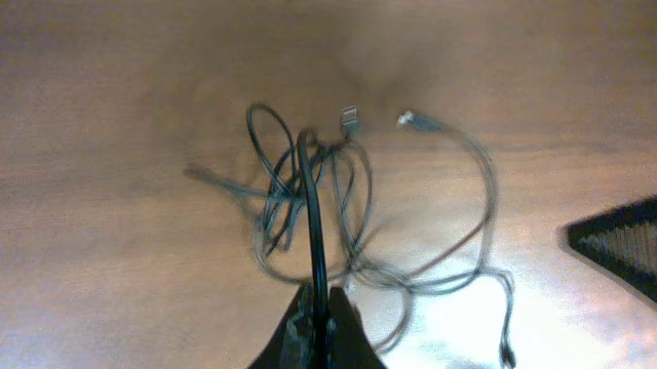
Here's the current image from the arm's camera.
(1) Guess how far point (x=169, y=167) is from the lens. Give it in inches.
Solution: Approximately 11.5 in.
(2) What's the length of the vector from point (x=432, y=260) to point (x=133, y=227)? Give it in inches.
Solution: They're about 11.2 in apart.
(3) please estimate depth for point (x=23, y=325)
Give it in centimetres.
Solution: The depth is 25.6 cm.
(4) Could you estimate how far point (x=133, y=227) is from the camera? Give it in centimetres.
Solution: It's roughly 28.1 cm from the lens.
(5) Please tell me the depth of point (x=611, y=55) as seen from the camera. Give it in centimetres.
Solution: Approximately 43.5 cm.
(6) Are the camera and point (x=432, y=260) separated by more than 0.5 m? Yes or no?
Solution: No
